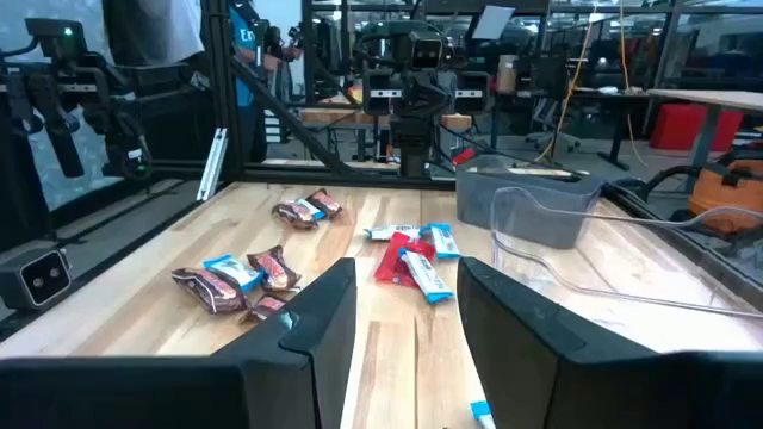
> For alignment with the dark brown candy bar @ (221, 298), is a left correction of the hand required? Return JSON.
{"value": true}
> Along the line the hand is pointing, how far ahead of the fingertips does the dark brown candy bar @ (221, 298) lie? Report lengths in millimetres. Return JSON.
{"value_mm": 225}
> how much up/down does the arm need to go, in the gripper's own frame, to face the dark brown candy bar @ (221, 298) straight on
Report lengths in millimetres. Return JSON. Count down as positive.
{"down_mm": 154}
